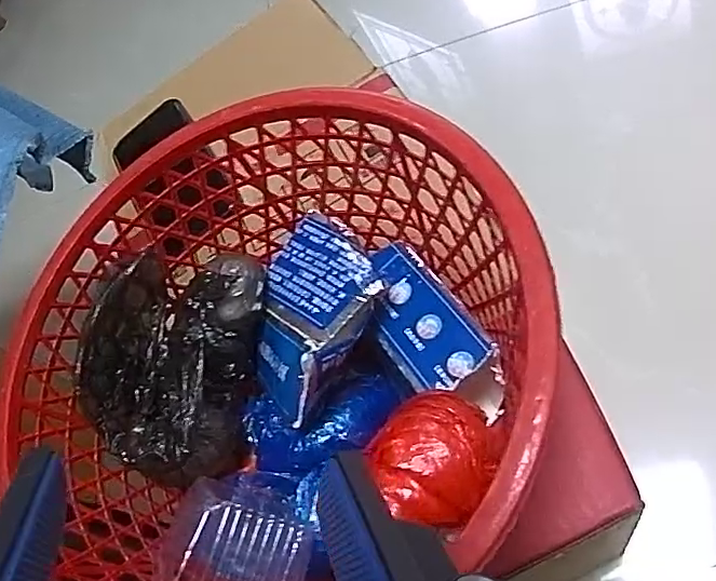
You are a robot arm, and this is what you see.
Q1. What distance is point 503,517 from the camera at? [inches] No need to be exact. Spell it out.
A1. seven inches

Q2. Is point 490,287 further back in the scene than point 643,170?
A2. nope

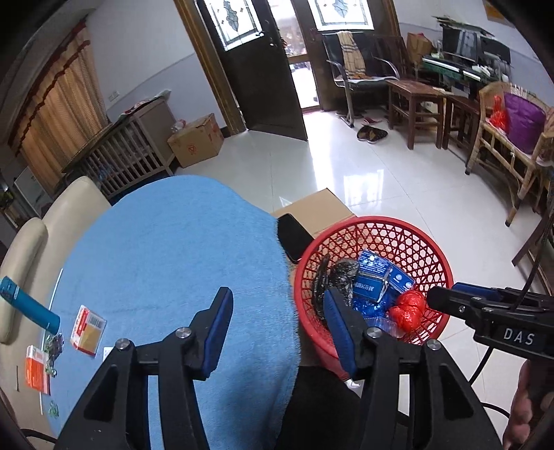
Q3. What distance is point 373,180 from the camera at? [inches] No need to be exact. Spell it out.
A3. forty-seven inches

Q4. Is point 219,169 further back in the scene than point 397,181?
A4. yep

